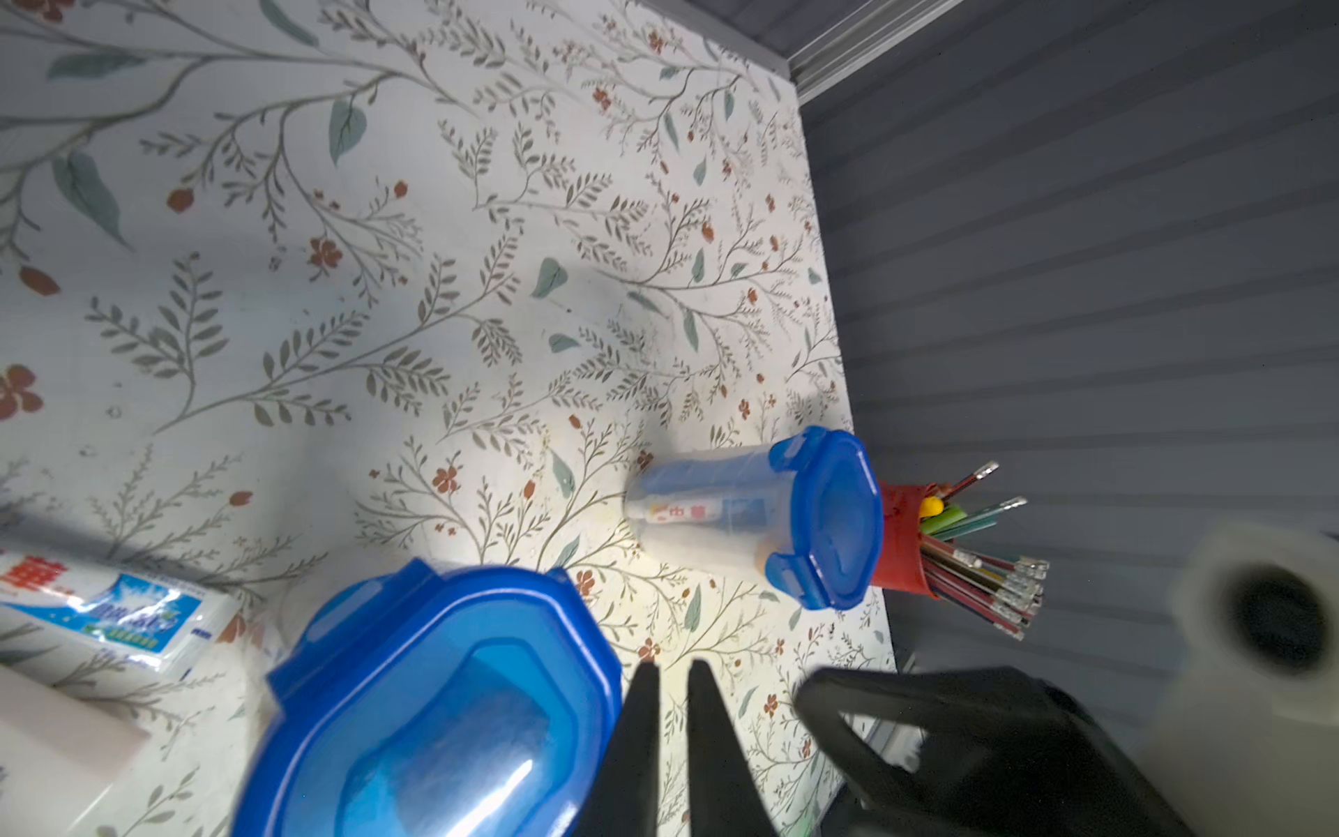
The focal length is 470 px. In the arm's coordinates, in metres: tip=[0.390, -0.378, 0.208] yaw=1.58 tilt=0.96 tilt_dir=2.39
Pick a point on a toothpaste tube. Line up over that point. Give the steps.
Toothpaste tube: at (150, 617)
Spot straight below the gripper: (562, 644)
Gap right in the picture ≈ -0.080 m
Gap up in the picture ≈ -0.003 m
Picture right, in the arm's axes = (cos(yaw), sin(yaw)) = (cos(1.58), sin(1.58)) = (-0.009, 1.000)
Picture up, in the arm's axes = (-sin(yaw), cos(yaw)) = (-1.000, -0.009)
Move = gap right · picture right + gap up · picture up = -0.080 · (-0.009, 1.000) + (-0.003) · (-1.000, -0.009) = (0.004, -0.080) m
New position = tip + move = (0.390, -0.378) + (0.004, -0.080) = (0.394, -0.458) m
Distance to move = √(0.004² + (-0.080)²) = 0.080 m
Already lined up (within 0.02 m)? 0.080 ≥ 0.02, so no
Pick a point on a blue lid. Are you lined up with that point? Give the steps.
Blue lid: at (825, 573)
Spot straight below the gripper: (562, 644)
Gap right in the picture ≈ 0.145 m
Gap up in the picture ≈ 0.003 m
Picture right, in the arm's axes = (cos(yaw), sin(yaw)) = (cos(1.58), sin(1.58)) = (-0.009, 1.000)
Picture up, in the arm's axes = (-sin(yaw), cos(yaw)) = (-1.000, -0.009)
Move = gap right · picture right + gap up · picture up = 0.145 · (-0.009, 1.000) + 0.003 · (-1.000, -0.009) = (-0.004, 0.145) m
New position = tip + move = (0.390, -0.378) + (-0.004, 0.145) = (0.386, -0.233) m
Distance to move = √((-0.004)² + 0.145²) = 0.145 m
Lined up (within 0.02 m)? 0.145 ≥ 0.02, so no
